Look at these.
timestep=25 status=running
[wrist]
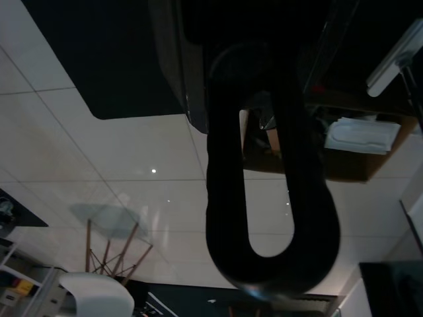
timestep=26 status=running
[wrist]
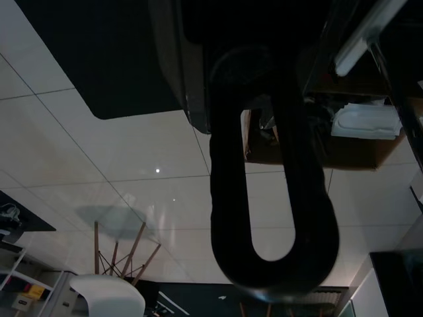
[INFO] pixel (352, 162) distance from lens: 89.7 centimetres.
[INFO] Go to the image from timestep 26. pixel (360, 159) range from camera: 90.5 centimetres.
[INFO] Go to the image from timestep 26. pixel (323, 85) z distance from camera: 67.2 centimetres.
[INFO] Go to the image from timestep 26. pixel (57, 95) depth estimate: 92.0 centimetres.
